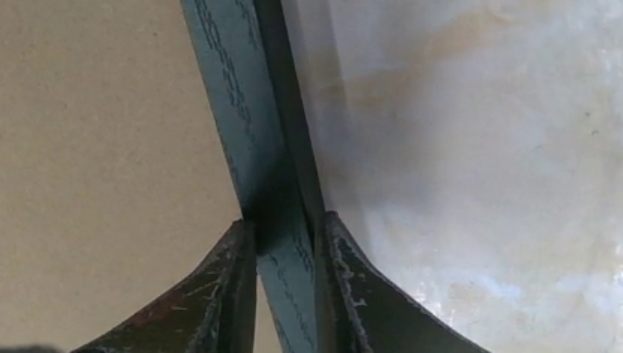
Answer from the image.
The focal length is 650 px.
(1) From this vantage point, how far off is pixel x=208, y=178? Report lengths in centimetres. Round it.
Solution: Pixel x=208, y=178 sits about 16 centimetres away.
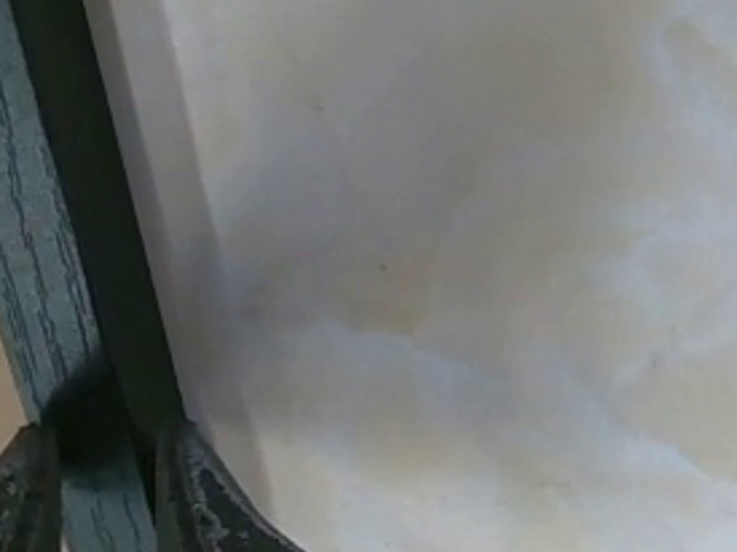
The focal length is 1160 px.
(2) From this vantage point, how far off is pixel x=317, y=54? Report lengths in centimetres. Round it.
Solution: Pixel x=317, y=54 sits about 13 centimetres away.
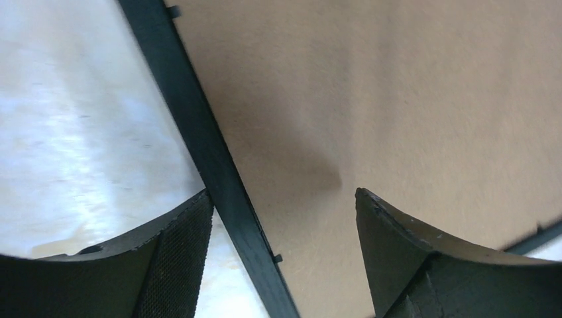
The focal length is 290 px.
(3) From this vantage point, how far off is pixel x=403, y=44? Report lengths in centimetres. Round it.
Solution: Pixel x=403, y=44 sits about 16 centimetres away.
